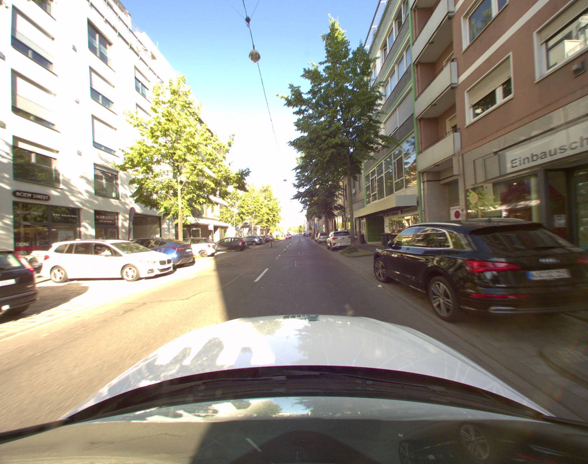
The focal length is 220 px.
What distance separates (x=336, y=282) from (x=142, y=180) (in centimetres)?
1463

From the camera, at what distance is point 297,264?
10345 mm

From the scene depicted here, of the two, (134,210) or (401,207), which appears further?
(134,210)

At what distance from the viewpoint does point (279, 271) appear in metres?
8.65

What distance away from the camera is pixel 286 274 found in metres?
7.92

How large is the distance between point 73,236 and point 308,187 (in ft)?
65.5

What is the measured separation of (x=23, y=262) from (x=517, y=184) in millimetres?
14470

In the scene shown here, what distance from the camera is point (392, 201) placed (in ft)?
39.8

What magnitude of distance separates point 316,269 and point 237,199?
1988 centimetres

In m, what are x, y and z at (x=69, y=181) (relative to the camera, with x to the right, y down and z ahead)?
(-12.35, -2.75, 12.40)

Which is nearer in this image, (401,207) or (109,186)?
(401,207)

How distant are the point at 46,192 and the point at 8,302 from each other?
1027 cm

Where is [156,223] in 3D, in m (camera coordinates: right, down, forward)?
(-12.91, -0.77, 20.96)

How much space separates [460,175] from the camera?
8.60 metres

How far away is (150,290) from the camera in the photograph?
22.3 feet

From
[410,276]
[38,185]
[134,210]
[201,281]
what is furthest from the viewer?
[134,210]

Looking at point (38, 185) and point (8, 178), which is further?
point (38, 185)

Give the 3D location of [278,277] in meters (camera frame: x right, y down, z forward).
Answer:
(-0.51, 1.51, 7.40)

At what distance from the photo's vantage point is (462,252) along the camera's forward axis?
3.29 meters

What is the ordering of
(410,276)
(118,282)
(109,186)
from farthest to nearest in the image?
(109,186), (118,282), (410,276)

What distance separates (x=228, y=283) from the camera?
6.96m

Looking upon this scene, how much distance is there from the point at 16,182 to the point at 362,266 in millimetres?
15678

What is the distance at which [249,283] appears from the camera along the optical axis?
6781 millimetres
